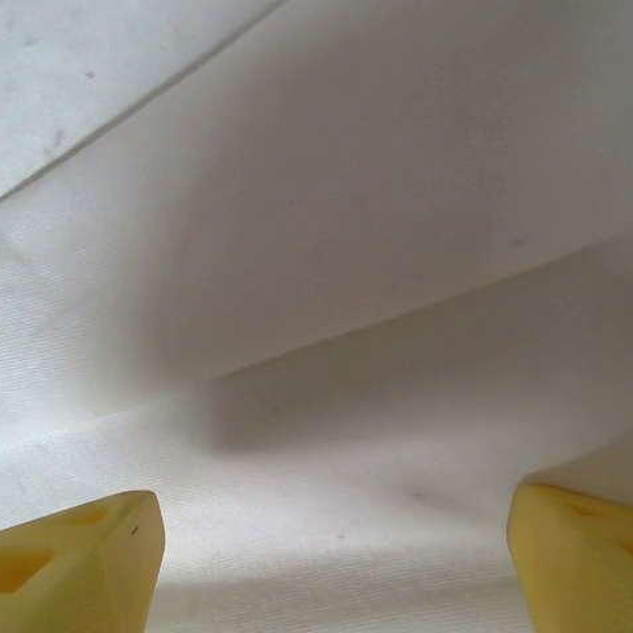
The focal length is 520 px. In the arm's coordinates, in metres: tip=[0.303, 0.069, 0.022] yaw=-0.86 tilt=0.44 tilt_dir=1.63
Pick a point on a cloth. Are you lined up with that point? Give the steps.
Cloth: pixel (529, 164)
Going straight down, the gripper lands at: (359, 480)
Offset right in the picture ~ 0.030 m
Offset up in the picture ~ 0.060 m
Picture right, in the arm's axes = (cos(yaw), sin(yaw)) = (cos(-0.86), sin(-0.86)) = (0.652, -0.758)
Picture up, in the arm's axes = (-sin(yaw), cos(yaw)) = (0.758, 0.652)
Move = offset right * picture right + offset up * picture up = 0.030 * (0.652, -0.758) + 0.060 * (0.758, 0.652) = (0.065, 0.016) m
Target = tip + move = (0.303, 0.069) + (0.065, 0.016) = (0.368, 0.085) m
Length of the move = sqrt(0.065**2 + 0.016**2) = 0.067 m
Lined up (within 0.02 m)? 0.067 >= 0.02, so no
